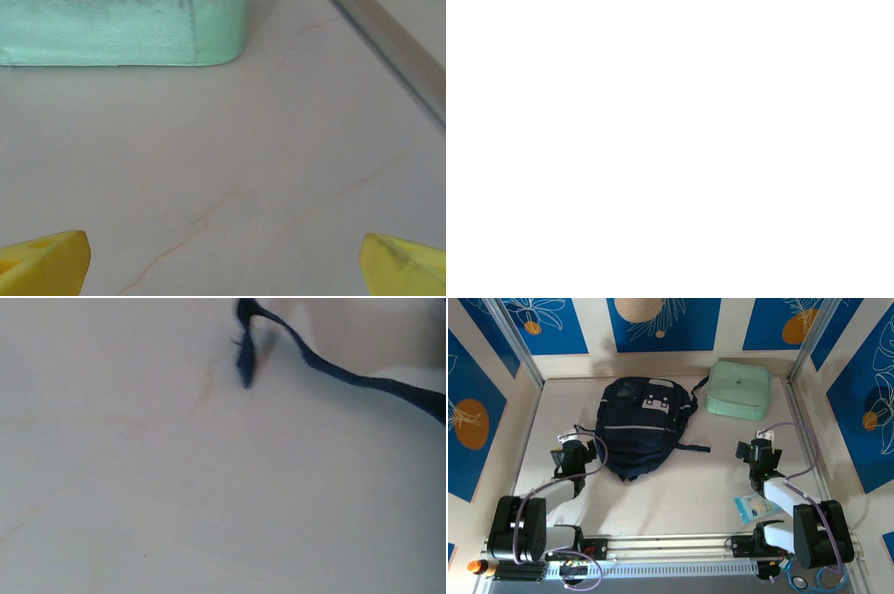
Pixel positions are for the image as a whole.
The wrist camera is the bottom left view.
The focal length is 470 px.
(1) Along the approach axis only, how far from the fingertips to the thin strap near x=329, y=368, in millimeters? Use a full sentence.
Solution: The forward distance from the fingertips along the approach axis to the thin strap near x=329, y=368 is 129 millimeters.
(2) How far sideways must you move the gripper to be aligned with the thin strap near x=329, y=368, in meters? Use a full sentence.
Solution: Relative to the jaws, the side-to-side position of the thin strap near x=329, y=368 is 0.052 meters to the right.
